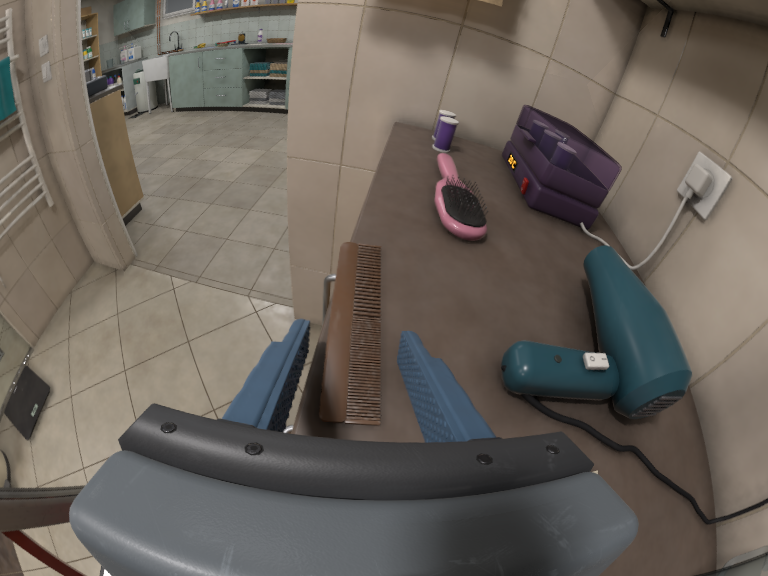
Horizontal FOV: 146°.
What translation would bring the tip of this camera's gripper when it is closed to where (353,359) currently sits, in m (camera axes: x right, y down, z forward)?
(-0.001, 0.014, 0.005)

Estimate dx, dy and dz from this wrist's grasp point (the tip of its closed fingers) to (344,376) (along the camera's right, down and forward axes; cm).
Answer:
(-0.7, 2.3, -0.6)

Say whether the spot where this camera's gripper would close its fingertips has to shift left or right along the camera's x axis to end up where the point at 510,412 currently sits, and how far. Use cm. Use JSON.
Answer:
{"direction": "right", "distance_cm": 11.7}

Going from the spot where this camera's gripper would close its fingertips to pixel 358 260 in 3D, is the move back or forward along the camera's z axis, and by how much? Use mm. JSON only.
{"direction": "forward", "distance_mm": 76}

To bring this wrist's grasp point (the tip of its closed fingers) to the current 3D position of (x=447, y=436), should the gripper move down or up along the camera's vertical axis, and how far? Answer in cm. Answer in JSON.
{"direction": "down", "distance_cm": 1.7}

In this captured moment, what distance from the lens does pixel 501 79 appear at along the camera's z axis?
0.510 metres

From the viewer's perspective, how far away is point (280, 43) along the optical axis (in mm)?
2557

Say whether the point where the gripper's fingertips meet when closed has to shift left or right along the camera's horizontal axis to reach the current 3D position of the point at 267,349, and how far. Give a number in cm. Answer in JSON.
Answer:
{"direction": "left", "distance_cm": 3.8}

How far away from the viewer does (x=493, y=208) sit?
40.7 centimetres

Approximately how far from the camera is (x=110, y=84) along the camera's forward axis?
2.498m

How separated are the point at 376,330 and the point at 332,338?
1.39 inches

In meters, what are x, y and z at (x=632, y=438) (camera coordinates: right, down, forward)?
(0.238, 0.144, 0.192)

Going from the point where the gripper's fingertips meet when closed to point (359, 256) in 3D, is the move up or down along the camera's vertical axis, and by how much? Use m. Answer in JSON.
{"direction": "up", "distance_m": 0.067}

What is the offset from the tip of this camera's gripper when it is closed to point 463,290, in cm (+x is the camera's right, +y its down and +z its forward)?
(9.6, -3.5, 7.7)

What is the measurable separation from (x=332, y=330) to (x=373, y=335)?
0.031m

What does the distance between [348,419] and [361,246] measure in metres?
0.170

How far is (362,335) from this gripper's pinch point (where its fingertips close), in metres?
0.020

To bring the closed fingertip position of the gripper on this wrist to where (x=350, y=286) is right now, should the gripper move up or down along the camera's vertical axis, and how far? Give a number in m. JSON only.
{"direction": "up", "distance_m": 0.038}

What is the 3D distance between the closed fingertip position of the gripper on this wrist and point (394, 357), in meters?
0.036

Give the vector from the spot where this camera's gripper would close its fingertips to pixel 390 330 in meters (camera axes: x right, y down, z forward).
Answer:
(0.025, -0.003, 0.032)
